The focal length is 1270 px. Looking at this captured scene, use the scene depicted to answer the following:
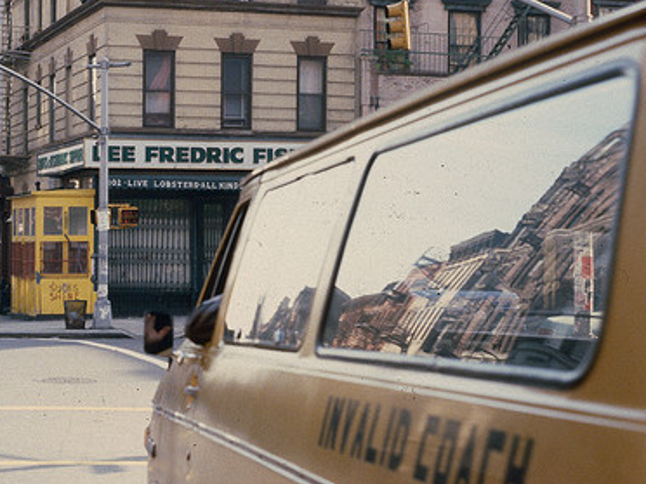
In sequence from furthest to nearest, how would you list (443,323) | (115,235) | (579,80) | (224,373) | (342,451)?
(115,235), (224,373), (443,323), (342,451), (579,80)

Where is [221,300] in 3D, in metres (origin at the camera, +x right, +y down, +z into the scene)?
(-0.39, 0.23, 4.85)

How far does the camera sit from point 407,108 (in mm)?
3214

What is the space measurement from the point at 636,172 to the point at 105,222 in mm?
30449

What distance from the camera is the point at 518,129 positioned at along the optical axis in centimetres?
276

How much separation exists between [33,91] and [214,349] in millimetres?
43101

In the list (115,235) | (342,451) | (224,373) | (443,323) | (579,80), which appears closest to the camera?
(579,80)

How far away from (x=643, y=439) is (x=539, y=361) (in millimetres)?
938

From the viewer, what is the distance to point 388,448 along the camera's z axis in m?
2.77

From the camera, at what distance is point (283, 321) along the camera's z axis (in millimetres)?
3942

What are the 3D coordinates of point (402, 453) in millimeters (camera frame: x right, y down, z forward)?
(166, 447, 2694)

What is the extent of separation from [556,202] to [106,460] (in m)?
9.43

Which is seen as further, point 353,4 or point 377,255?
point 353,4

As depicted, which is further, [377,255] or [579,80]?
[377,255]

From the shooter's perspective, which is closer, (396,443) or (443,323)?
(396,443)

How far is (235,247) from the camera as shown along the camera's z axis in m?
5.28

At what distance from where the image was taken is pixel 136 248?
3971cm

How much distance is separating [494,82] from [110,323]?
30.1 m

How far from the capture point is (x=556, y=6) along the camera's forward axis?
137 ft

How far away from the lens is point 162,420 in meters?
5.19

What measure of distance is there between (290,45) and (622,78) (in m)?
37.6

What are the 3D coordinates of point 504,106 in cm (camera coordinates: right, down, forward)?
(39, -29, 275)

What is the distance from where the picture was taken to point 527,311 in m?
3.75
